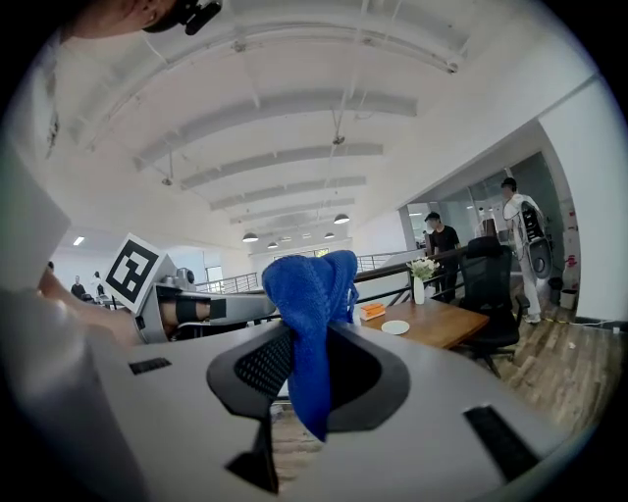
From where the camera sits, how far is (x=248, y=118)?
1862 millimetres

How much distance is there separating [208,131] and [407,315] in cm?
363.4

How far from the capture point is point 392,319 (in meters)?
0.824

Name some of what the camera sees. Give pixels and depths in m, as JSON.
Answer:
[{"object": "plate", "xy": [396, 326], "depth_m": 0.714}, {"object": "cloth", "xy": [311, 315], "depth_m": 0.090}]

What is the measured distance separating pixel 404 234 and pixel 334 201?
3.137m

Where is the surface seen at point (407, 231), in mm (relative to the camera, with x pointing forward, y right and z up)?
(3682, 2595, 495)

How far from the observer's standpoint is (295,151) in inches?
127.81

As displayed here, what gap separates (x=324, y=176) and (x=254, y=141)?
2.339 metres

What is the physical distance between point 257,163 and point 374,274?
3665mm

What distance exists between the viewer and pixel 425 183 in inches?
93.76

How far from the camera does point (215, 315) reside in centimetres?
13.4

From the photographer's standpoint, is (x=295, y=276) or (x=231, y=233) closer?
(x=295, y=276)

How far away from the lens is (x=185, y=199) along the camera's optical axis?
3.476 m

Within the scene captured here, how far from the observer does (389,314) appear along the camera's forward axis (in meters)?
0.906

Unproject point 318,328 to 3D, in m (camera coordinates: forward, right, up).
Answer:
(0.089, 0.003, -0.051)

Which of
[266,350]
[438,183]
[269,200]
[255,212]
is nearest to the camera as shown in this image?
[266,350]

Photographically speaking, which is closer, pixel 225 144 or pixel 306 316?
pixel 306 316

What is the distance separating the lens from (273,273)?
0.326 ft
